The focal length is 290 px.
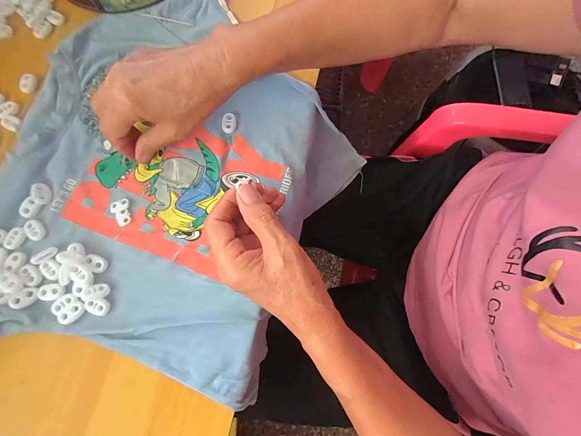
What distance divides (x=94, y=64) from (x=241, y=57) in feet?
0.678

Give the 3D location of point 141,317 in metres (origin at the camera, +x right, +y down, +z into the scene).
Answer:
(-0.138, 0.093, 0.268)

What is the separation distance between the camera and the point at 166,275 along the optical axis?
279 millimetres

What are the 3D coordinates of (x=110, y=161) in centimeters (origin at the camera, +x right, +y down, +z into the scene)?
(-19.0, -5.9, 30.4)

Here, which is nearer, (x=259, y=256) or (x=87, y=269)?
(x=259, y=256)

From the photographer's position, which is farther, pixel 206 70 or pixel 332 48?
pixel 332 48

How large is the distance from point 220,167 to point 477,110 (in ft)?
1.100

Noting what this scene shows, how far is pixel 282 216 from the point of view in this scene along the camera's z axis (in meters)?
0.290

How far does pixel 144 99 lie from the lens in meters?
0.231

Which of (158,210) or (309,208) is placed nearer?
(158,210)

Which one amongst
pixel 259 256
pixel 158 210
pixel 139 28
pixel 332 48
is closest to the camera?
pixel 259 256

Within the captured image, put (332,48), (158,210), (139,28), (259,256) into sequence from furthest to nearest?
(139,28) > (158,210) > (332,48) > (259,256)

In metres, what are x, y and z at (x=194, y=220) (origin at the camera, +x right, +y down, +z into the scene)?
(-0.096, 0.002, 0.290)

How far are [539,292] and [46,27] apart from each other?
549mm

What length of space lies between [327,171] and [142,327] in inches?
10.02

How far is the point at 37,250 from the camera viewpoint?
10.94 inches

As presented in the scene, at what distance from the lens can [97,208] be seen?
0.957 ft

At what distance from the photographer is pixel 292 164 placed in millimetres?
307

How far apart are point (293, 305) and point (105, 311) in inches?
7.09

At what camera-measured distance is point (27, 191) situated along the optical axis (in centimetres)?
28.6

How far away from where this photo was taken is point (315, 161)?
1.114ft

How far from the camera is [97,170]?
0.302 m

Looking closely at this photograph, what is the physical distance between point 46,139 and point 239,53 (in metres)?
0.228
